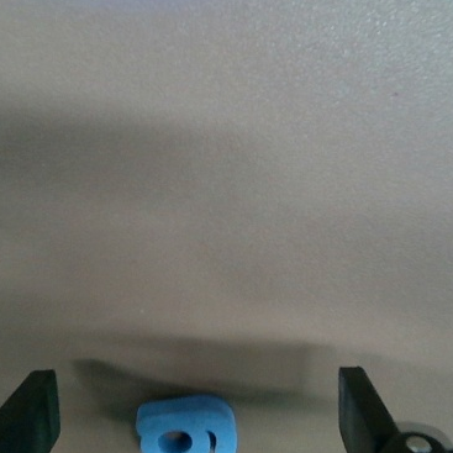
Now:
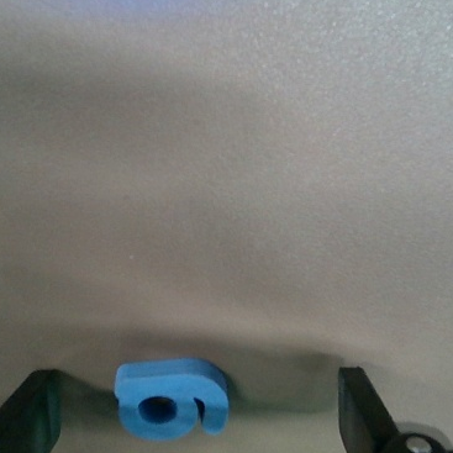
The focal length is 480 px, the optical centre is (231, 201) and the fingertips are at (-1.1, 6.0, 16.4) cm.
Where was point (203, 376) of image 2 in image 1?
[213, 410]
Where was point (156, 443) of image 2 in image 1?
out of view
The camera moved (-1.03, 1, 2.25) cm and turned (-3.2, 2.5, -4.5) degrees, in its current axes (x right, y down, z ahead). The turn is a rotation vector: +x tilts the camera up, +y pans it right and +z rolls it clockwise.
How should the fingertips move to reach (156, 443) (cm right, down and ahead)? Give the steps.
Match in image 1: out of view, so can't triangulate
Depth ≈ 15.4 cm
Right of the camera = (x − centre x) × depth ÷ focal length = (156 − 231) × 15.4 ÷ 480 = -2.4 cm
Down from the camera = (y − centre y) × depth ÷ focal length = (443 − 201) × 15.4 ÷ 480 = 7.8 cm
Offset = (right, down, depth) − fingertips = (-2.4, 7.8, 15.4) − (-1.1, 6.0, 16.4) = (-1.3, 1.8, -1.0) cm
Between the fingers? maybe
